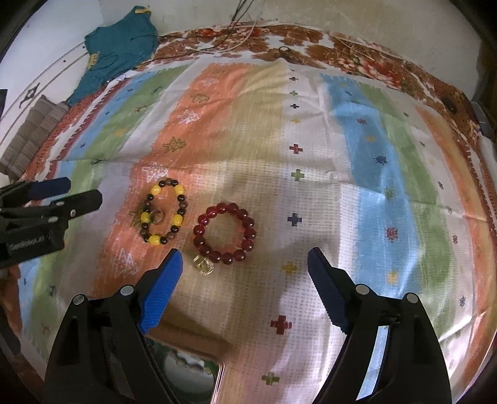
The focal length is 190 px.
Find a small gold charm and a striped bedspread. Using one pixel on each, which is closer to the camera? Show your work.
Small gold charm: pixel (203, 264), depth ≈ 19.3 cm
Striped bedspread: pixel (357, 186), depth ≈ 21.6 cm
Compare the depths: 19.3 < 21.6
Answer: small gold charm
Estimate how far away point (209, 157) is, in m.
0.250
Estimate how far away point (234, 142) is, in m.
0.268
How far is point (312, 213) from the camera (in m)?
0.210
